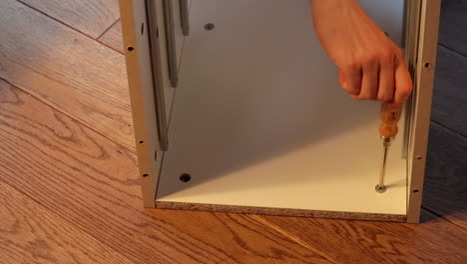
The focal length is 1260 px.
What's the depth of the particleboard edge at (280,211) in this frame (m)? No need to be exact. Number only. 1.60
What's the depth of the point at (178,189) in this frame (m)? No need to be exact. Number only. 1.62
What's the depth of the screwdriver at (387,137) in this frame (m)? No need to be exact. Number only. 1.53
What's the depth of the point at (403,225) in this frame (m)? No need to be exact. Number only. 1.59
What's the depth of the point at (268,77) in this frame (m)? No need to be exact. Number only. 1.77
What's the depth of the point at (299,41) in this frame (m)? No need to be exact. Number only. 1.83
